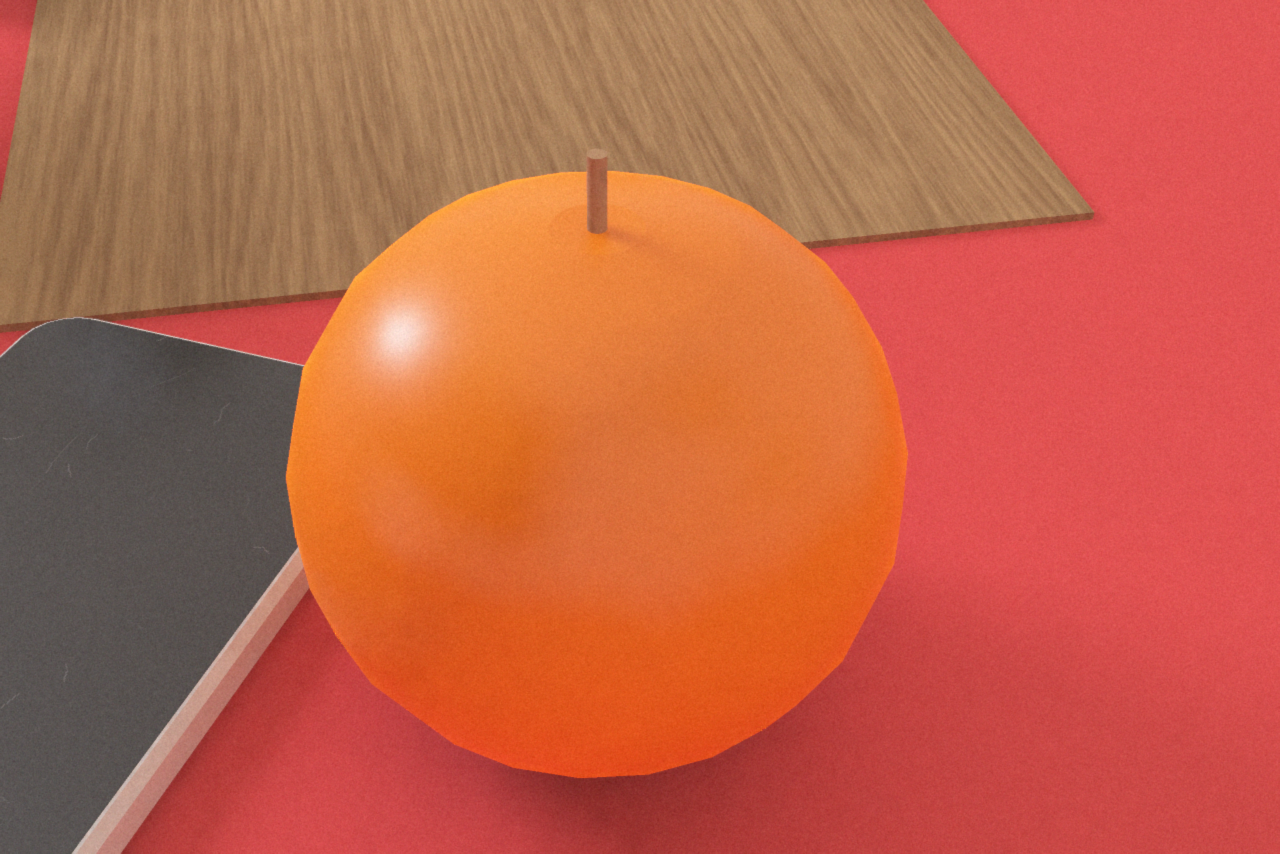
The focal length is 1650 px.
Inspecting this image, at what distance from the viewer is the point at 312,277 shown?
324 millimetres

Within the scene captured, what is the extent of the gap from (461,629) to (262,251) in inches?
6.43

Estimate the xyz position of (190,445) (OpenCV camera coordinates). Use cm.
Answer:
(-7.4, 0.3, 27.3)

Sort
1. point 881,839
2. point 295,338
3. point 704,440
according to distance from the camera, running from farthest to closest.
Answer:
1. point 295,338
2. point 881,839
3. point 704,440

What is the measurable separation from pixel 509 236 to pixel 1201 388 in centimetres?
15.8

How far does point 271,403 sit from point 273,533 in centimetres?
3.3

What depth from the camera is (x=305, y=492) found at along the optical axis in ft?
0.665

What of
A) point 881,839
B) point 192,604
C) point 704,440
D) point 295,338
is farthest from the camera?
point 295,338

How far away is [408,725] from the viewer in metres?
0.237

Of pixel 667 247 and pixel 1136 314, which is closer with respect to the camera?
pixel 667 247

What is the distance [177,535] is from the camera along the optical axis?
255 mm

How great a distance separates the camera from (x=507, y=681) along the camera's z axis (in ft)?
0.628

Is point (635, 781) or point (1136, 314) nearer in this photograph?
point (635, 781)

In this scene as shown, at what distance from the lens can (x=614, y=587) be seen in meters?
0.184

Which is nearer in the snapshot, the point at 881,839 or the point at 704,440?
the point at 704,440

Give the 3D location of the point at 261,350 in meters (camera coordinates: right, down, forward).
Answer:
(-0.071, -0.014, 0.308)

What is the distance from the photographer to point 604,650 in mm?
187

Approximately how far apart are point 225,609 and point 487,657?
0.069m

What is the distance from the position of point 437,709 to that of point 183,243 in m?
0.164

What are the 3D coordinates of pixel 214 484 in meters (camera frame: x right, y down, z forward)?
(-0.068, 0.009, 0.265)

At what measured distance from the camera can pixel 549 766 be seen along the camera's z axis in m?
0.207

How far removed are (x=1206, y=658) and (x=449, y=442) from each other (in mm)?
129

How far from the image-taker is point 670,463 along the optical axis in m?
0.184
